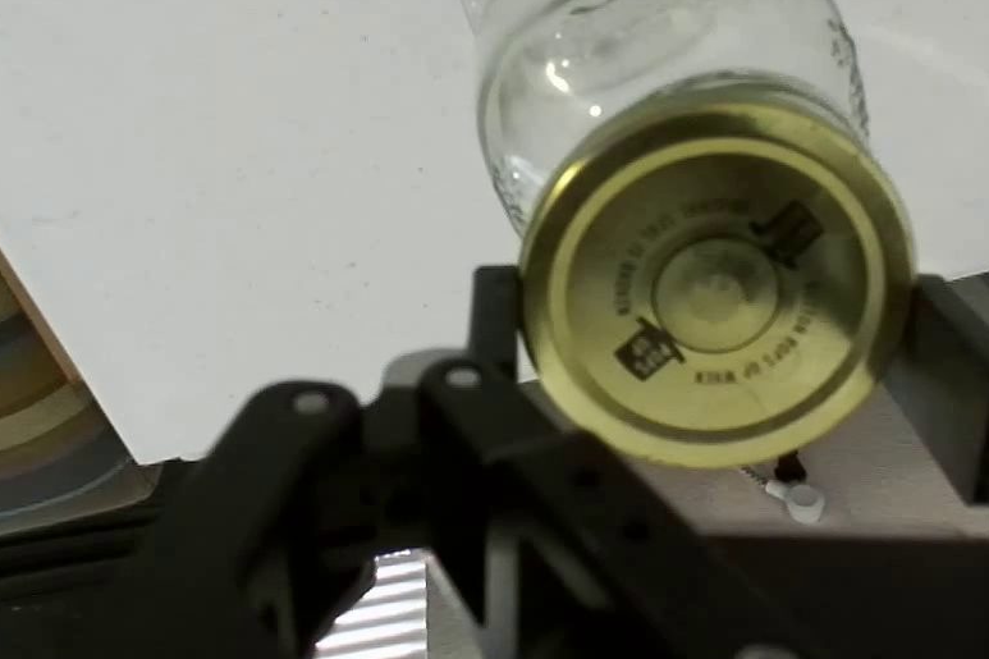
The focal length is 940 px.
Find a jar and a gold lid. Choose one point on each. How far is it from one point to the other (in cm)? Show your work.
Jar: at (700, 200), depth ≈ 15.3 cm
Gold lid: at (717, 251), depth ≈ 15.4 cm
Gap in the image plane ≈ 0.9 cm
Depth gap = 15.4 - 15.3 = 0.1 cm
Distance = √(gap in the image plane² + depth gap²) = √(0.9² + 0.1²) = 0.9 cm
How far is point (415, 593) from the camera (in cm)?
79.6
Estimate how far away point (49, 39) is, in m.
0.310
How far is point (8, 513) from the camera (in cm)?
47.1
